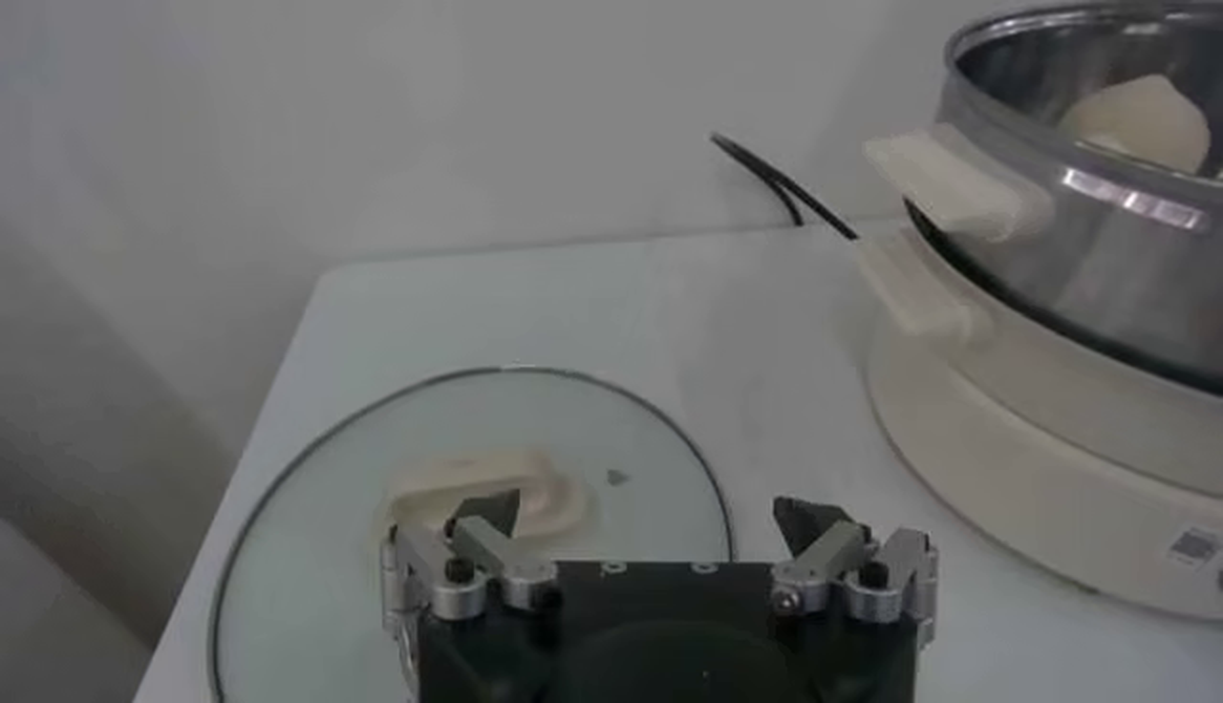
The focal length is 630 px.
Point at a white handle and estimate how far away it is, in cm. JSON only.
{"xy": [969, 193], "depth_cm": 26.1}
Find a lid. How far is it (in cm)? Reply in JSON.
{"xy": [302, 648], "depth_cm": 31.3}
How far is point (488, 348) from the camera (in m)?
0.483
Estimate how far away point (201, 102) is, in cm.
47.9
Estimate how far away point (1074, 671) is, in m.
0.301
